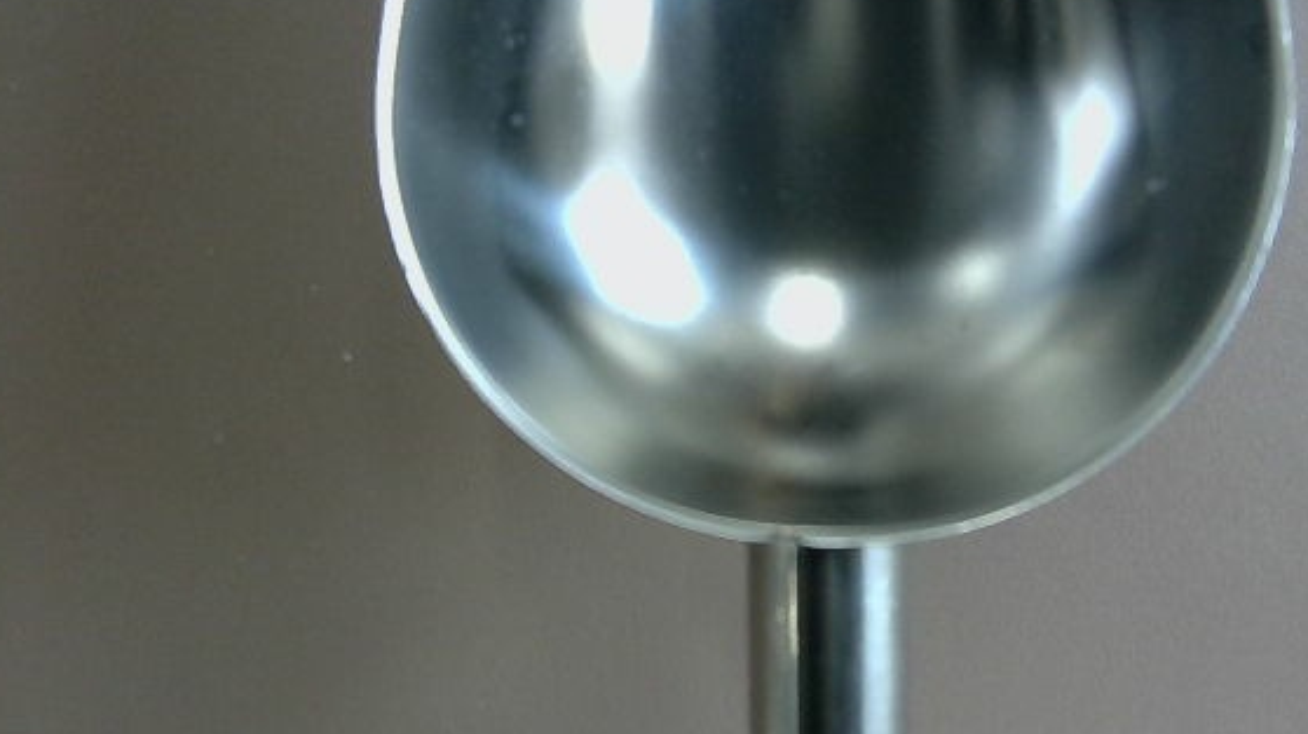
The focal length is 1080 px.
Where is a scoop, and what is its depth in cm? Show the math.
Pixel: (838, 123)
Opposite edges: (441, 338), (1222, 338)
Apparent size = 1222 - 441 = 781 px
True size ≈ 9.1 cm
Depth = focal length × true size / apparent size = 1080 × 9.1 / 781 = 12.6 cm
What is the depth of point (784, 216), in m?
0.136
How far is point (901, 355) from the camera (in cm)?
13.3
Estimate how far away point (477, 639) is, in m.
0.204
